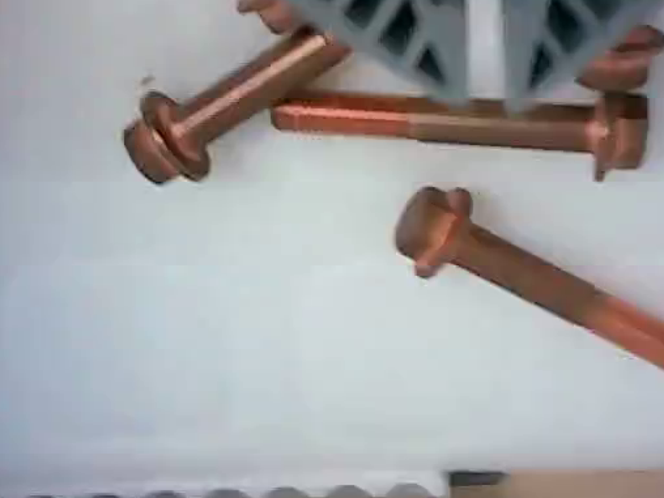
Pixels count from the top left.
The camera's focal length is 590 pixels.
Distance of the surface at (242, 375) relative to the surface at (88, 395)? Measure in millimeters. A rough figure will do. Answer in a sentence.
The distance is about 54 millimetres.
In this picture, how far from the camera is the surface at (73, 442)? Measure in millimeters. A rough figure will do. Answer in a sentence.
The camera is 202 millimetres from the surface at (73, 442).
Tell me how far into the scene the surface at (290, 448) sits, measured from the camera. Measure in millimeters. A rough figure will do. Answer in a sentence.
I'd estimate 209 millimetres.
